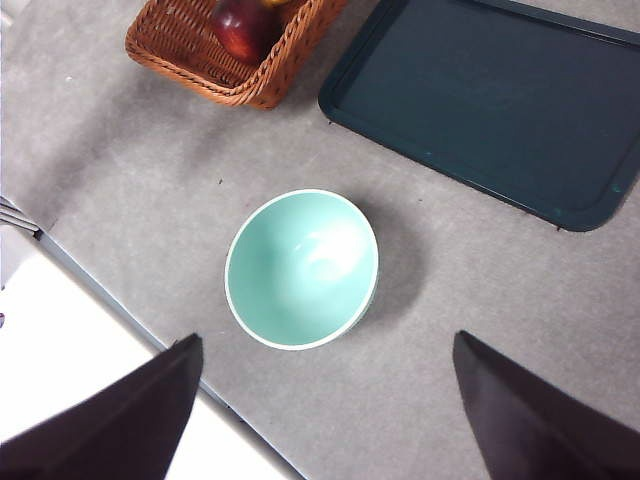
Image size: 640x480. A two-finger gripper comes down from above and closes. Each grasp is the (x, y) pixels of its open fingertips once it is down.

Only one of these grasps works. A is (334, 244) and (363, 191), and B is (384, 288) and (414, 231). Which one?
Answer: A

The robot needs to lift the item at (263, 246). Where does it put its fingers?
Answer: [[260, 351], [293, 298]]

